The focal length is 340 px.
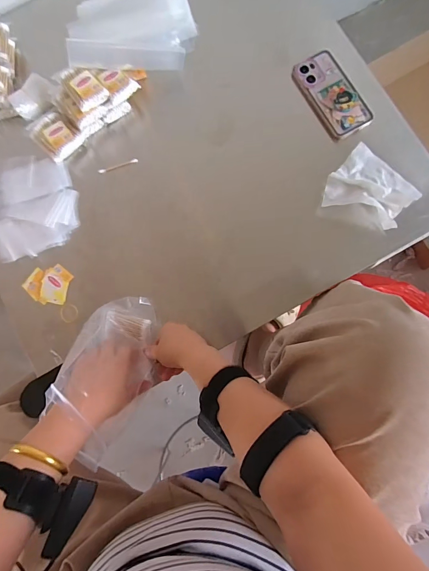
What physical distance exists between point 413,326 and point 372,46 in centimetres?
124.7

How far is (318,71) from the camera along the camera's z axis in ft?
2.048

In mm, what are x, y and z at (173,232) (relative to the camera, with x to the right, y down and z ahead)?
(-74, -93, 601)

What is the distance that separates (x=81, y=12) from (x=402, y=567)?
34.81 inches

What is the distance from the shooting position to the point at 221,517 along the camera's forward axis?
1.234 feet

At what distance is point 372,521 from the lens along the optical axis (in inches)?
9.53

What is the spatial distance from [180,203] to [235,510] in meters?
0.471

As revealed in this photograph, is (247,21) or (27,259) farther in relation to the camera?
(247,21)

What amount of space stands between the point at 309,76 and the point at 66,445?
697 mm

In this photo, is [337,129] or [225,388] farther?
[337,129]

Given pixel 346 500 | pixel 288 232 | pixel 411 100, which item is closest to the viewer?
pixel 346 500

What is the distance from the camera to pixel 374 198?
568mm

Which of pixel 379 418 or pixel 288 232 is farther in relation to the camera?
pixel 288 232

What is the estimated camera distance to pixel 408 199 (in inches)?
21.45

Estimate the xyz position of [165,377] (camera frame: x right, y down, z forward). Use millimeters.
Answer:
(-79, 151, 539)

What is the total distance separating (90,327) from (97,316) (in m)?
0.026

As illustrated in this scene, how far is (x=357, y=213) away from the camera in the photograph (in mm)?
596

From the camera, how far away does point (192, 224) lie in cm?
59.7

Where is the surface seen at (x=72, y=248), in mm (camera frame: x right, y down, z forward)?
(-251, -65, 598)

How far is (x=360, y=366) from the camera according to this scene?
0.307 m

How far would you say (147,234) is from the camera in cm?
60.1

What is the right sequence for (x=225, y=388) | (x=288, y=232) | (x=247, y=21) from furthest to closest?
(x=247, y=21) > (x=288, y=232) > (x=225, y=388)

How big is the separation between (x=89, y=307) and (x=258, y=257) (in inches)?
12.19
